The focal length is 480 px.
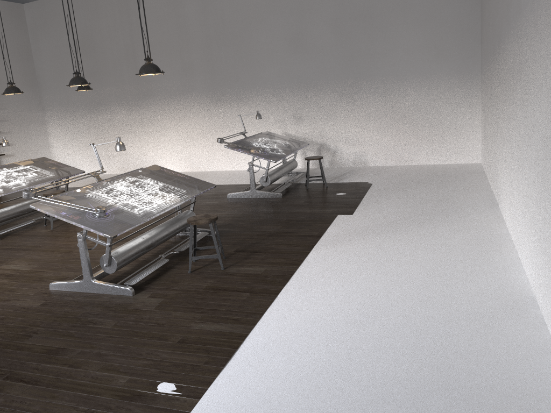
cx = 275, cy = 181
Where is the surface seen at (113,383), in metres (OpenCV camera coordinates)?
(-1.04, 1.29, 3.05)

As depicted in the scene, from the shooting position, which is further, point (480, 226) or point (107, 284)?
point (480, 226)

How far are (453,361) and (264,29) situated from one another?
27.2 feet

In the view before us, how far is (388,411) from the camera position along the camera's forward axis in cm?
257

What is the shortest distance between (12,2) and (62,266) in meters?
8.99

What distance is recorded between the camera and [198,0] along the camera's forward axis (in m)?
10.3

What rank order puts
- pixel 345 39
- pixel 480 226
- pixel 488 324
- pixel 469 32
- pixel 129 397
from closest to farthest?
1. pixel 129 397
2. pixel 488 324
3. pixel 480 226
4. pixel 469 32
5. pixel 345 39

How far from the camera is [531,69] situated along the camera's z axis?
365 cm

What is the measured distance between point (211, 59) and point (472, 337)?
8615 mm

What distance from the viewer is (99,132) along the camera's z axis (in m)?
11.9

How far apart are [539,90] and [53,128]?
1178 cm

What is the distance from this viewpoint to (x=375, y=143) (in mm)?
9690

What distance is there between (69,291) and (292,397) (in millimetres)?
2820

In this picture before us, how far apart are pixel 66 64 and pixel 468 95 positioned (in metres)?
9.31

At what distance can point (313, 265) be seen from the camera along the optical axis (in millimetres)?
4737

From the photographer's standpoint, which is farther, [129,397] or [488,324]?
[488,324]

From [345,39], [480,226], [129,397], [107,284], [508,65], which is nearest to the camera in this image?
[129,397]

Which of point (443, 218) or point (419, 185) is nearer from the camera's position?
point (443, 218)

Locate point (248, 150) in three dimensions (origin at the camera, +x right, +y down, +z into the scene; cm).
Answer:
(-44, -51, 778)

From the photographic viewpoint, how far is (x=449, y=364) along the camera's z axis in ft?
9.63

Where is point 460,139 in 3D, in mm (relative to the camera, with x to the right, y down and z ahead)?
(3554, -807, 9136)

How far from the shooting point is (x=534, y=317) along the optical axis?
11.1 ft

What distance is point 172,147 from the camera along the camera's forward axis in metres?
11.3
